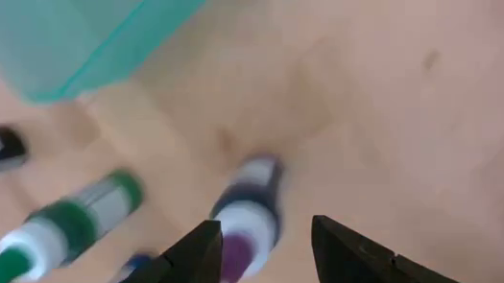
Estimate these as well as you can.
By how much should the gripper move forward to bring its tips level with the green bottle (mm)?
43 millimetres.
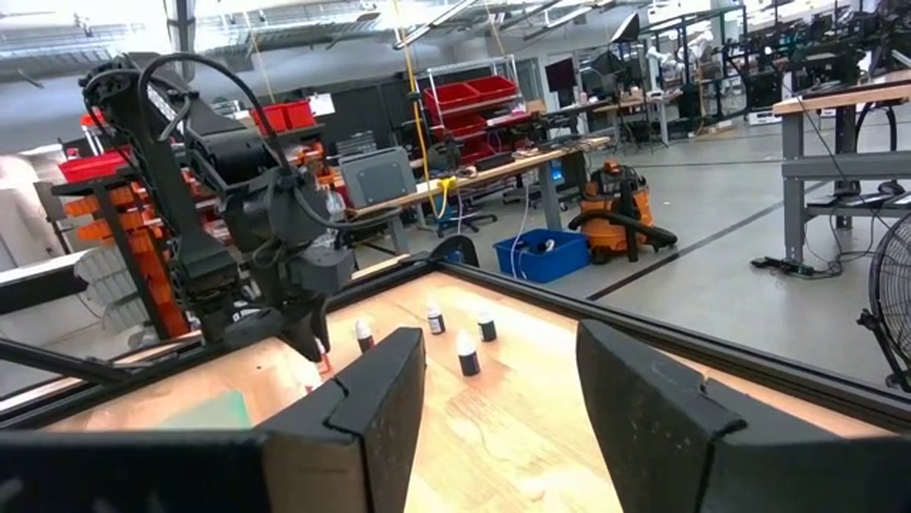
By how much should the gripper move forward to bring its tips level with the small bottle seen at <466, 349> (mm)?
312 millimetres.
